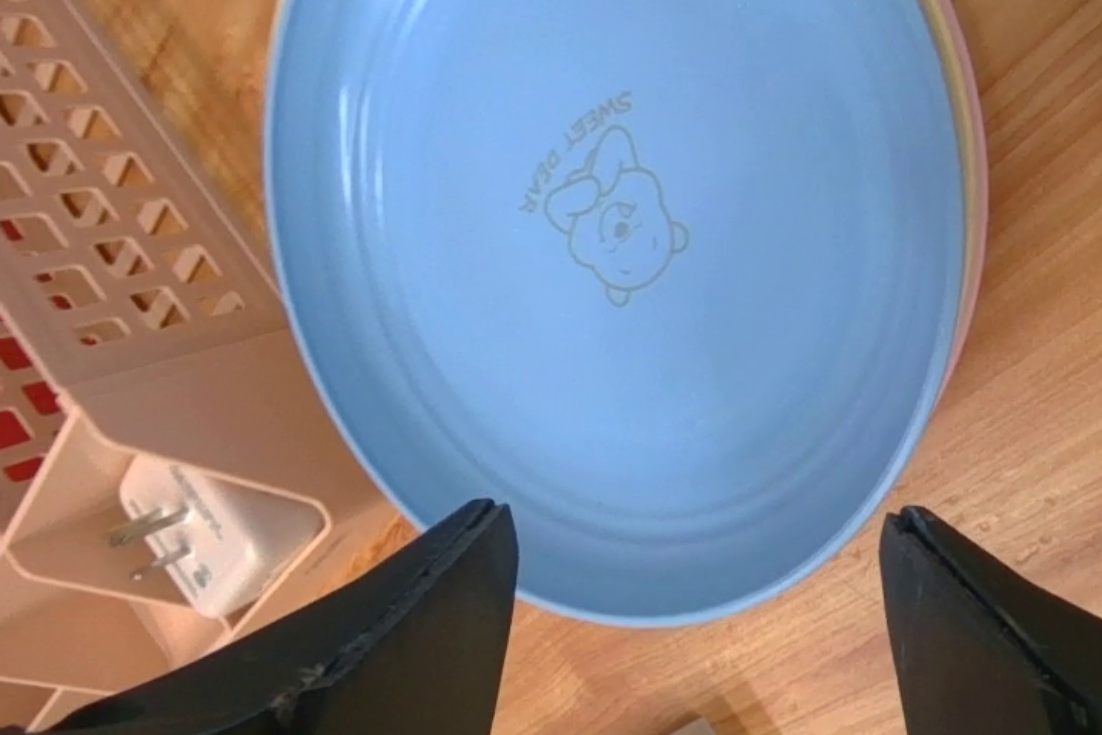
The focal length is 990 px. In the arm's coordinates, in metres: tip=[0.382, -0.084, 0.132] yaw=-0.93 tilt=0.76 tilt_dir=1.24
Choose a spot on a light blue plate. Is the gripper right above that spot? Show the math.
Light blue plate: at (621, 192)
Where the gripper would land: (860, 398)
Error right in the picture ≈ -0.067 m
Error up in the picture ≈ 0.041 m
Picture right, in the arm's axes = (cos(yaw), sin(yaw)) = (cos(-0.93), sin(-0.93)) = (0.598, -0.802)
Picture up, in the arm's axes = (-sin(yaw), cos(yaw)) = (0.802, 0.598)
Move = error right × picture right + error up × picture up = -0.067 × (0.598, -0.802) + 0.041 × (0.802, 0.598) = (-0.007, 0.078) m
Target = tip + move = (0.382, -0.084) + (-0.007, 0.078) = (0.375, -0.006) m
Length of the move = √((-0.007)² + 0.078²) = 0.078 m
Lined up (within 0.02 m)? 0.078 ≥ 0.02, so no
